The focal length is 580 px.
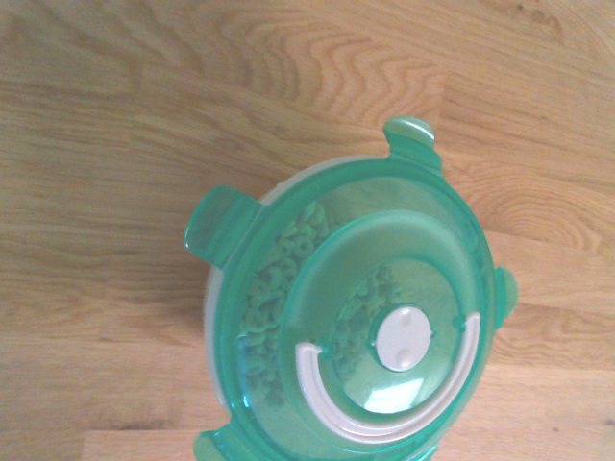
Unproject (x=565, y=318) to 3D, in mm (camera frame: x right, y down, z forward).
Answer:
(218, 79, 498)

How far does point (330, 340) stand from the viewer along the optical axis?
25.8 cm

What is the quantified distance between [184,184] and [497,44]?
256mm

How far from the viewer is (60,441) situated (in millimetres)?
314

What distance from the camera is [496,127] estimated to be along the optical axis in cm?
44.1

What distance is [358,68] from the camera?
0.376 meters

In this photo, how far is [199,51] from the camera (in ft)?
1.057

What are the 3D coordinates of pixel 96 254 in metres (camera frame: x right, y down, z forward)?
(-0.112, 0.015, 0.309)

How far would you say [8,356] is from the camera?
29.5 centimetres

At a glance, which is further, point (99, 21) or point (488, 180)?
point (488, 180)

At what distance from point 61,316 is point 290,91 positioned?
0.181m

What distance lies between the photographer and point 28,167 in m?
0.288

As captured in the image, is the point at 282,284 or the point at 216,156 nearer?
the point at 282,284

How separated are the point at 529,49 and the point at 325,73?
0.183 meters

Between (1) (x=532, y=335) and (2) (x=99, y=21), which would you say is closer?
(2) (x=99, y=21)

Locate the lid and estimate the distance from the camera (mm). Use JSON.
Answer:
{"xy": [365, 307], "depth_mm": 264}

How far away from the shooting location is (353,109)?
378 mm
